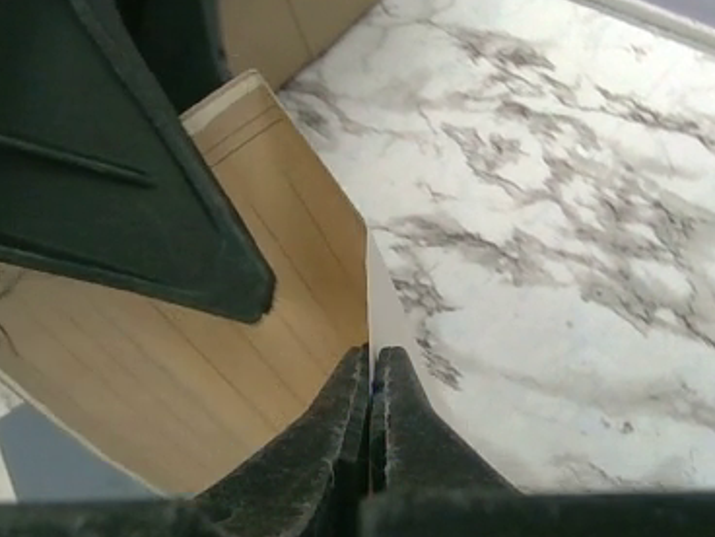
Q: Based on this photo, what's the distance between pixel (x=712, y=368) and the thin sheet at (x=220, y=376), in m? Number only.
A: 0.338
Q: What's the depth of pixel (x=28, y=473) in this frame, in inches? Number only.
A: 20.8
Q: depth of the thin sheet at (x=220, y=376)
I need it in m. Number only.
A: 0.214
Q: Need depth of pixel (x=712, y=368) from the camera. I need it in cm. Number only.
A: 44.1
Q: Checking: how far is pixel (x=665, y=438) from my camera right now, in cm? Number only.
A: 42.8
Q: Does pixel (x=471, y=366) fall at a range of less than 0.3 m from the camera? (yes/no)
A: no
